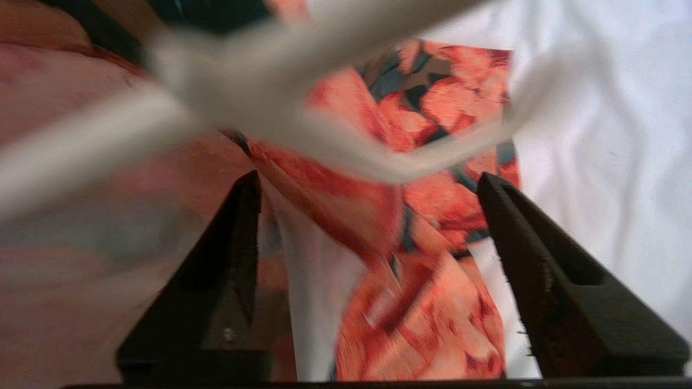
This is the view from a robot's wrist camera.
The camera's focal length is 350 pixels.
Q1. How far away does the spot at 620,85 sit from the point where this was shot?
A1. Somewhere near 0.259 meters.

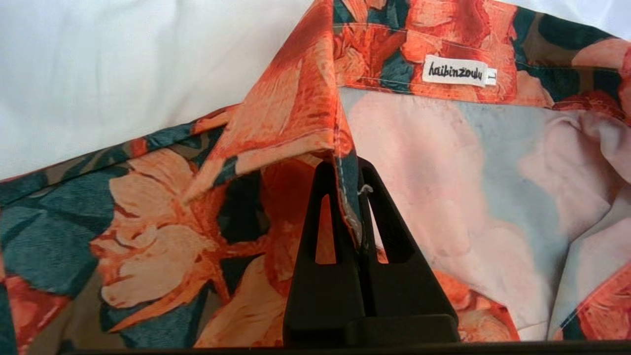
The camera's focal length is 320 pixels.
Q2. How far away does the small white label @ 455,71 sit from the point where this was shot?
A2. Somewhere near 0.182 meters.

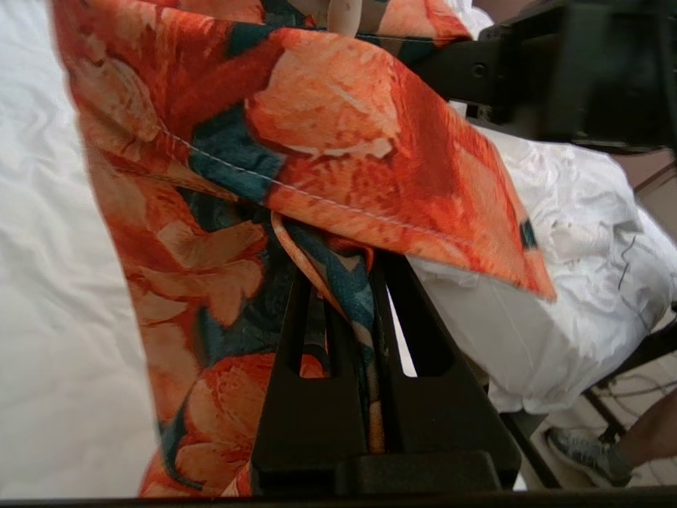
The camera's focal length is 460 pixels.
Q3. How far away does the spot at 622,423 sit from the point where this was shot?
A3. Somewhere near 1.754 meters.

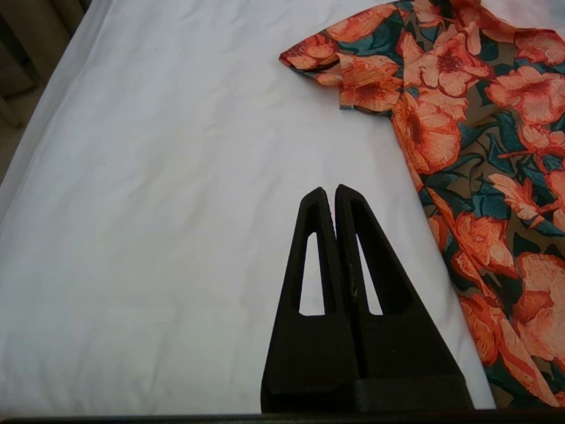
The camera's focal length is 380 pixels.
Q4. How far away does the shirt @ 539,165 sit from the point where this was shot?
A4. Somewhere near 0.390 meters.

